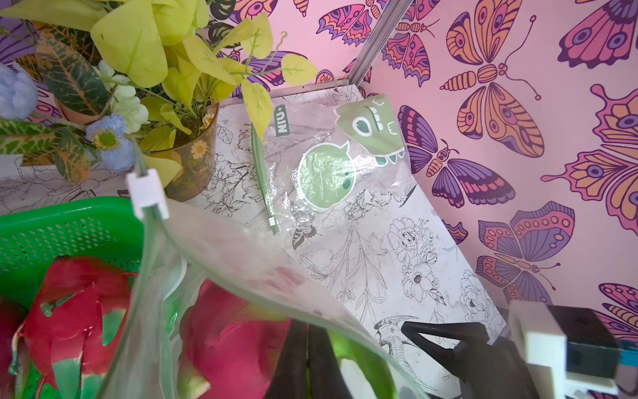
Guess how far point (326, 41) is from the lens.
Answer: Approx. 542 millimeters.
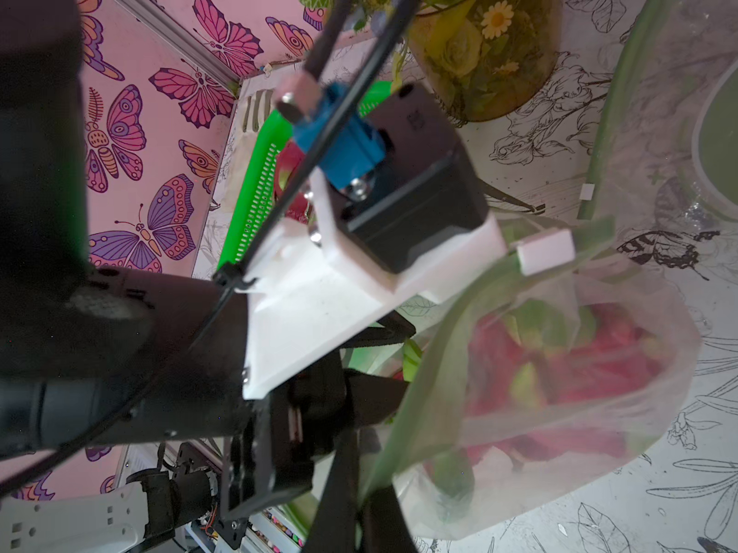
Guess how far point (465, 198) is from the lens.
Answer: Approx. 77 millimeters.
